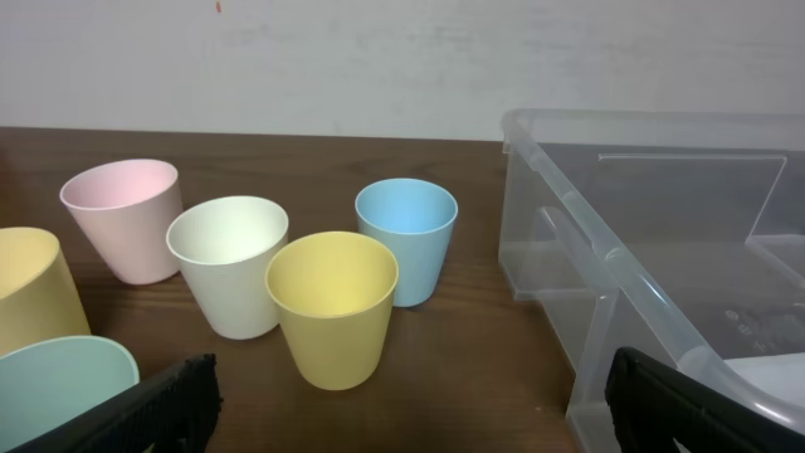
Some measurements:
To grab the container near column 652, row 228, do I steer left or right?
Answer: Right
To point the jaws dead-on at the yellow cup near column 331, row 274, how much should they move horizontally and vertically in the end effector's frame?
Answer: Left 2.0 in, then down 3.2 in
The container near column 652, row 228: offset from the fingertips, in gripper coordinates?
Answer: Right 9.9 in, then down 4.3 in, then forward 11.8 in
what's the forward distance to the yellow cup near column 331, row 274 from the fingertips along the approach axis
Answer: Around 6.5 in
